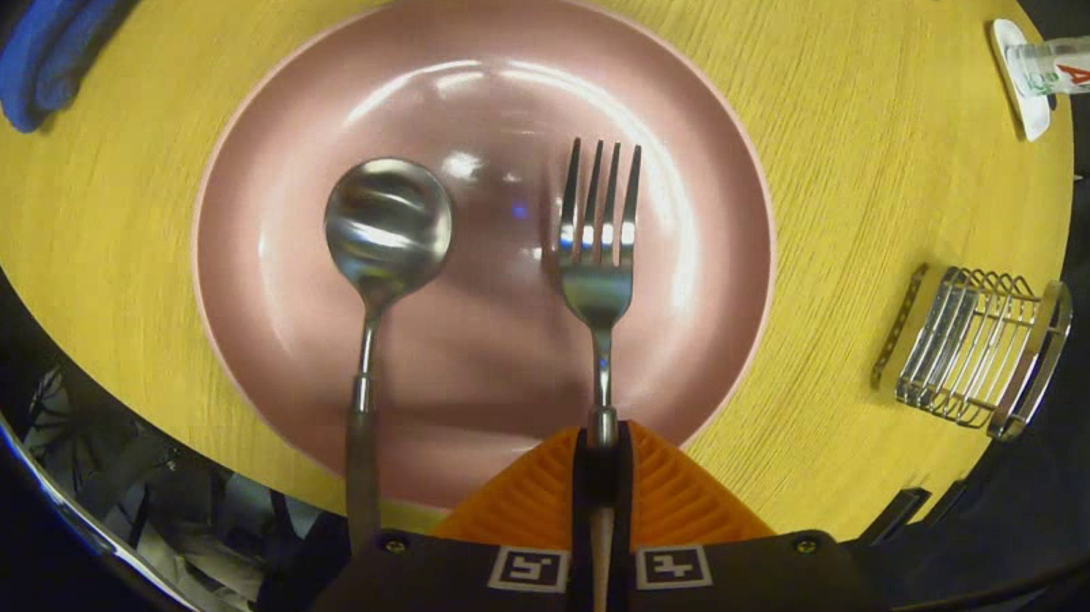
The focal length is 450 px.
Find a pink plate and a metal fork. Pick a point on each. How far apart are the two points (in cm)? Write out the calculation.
Pink plate: at (463, 79), depth ≈ 14.0 cm
Metal fork: at (595, 272), depth ≈ 14.0 cm
Gap across the image ≈ 9.1 cm
Depth gap = 14.0 − 14.0 = 0.0 cm
Distance = √(gap across the image² + depth gap²) = √(9.1² + 0.0²) = 9.1 cm
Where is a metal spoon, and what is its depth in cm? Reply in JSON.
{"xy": [389, 208], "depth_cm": 12.4}
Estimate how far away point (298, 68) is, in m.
0.106
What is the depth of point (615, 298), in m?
0.139
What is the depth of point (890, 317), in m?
0.238
